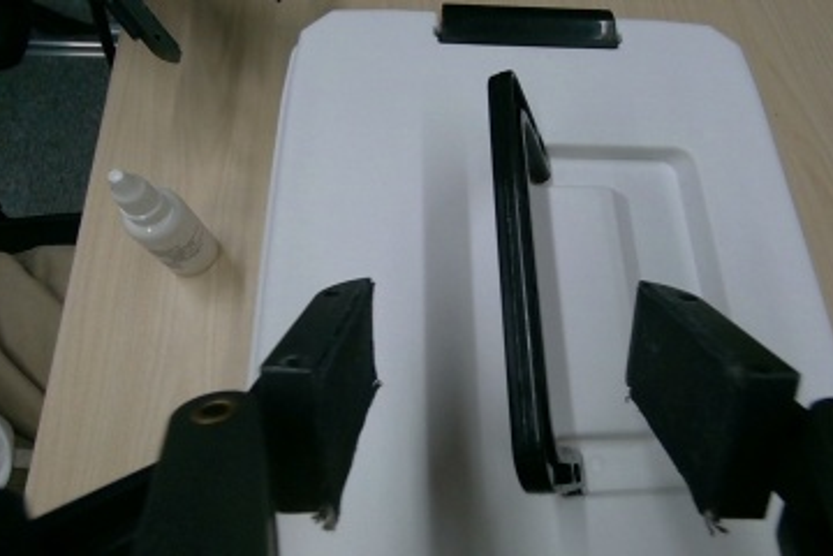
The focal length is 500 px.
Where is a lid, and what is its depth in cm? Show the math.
Position in the image: (378, 184)
Edges: (260, 283), (815, 283)
Size in the image = 815 - 260 = 555 px
Actual size ≈ 17.7 cm
Distance from the camera = focal length × actual size / size in the image = 500 × 17.7 / 555 = 15.9 cm
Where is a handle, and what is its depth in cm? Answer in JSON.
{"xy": [514, 279], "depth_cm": 12.0}
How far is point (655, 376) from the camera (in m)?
0.089
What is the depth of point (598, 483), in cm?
13.6
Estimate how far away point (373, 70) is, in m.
0.181
